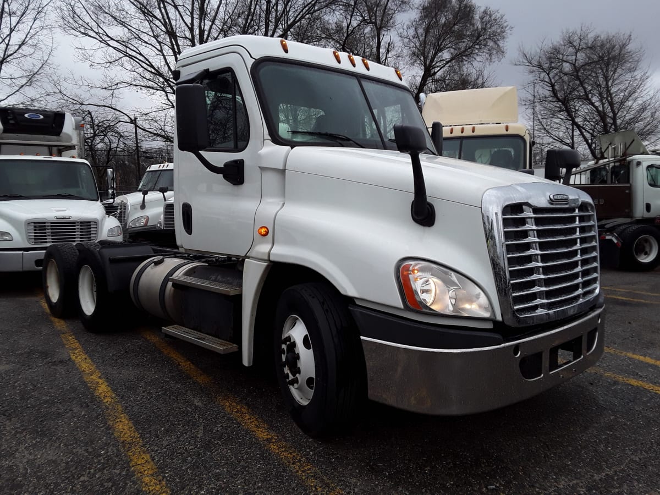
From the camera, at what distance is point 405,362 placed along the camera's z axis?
2562 millimetres

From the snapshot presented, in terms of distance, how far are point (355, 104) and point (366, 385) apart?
2.13 meters

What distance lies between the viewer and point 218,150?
153 inches

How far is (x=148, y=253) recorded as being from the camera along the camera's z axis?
18.6 feet

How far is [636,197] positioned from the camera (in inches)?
477

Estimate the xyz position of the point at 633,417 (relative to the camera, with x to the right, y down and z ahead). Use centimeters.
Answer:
(212, 119, 354)

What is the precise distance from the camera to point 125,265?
5.55 metres

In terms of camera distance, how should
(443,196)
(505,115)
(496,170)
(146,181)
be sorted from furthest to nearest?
(146,181), (505,115), (496,170), (443,196)

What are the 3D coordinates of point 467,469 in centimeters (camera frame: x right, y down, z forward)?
(79, 127, 289)

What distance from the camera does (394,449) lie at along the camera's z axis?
3119 millimetres

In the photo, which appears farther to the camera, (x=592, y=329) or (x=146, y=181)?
(x=146, y=181)

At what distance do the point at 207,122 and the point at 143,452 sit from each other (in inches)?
86.8

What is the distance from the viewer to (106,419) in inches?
141

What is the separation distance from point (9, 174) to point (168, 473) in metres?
7.96

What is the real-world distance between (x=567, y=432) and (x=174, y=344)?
3.82 metres

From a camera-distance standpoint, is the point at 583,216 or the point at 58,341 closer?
the point at 583,216

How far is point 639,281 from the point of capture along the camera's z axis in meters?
9.97

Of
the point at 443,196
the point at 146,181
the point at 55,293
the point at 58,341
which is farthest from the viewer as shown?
the point at 146,181

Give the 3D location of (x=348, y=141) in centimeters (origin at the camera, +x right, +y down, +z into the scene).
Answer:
(13, -77, 367)

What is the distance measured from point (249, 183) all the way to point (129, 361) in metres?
2.35

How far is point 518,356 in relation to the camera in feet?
8.38

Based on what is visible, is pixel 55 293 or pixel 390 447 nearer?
pixel 390 447

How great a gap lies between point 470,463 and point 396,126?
198cm
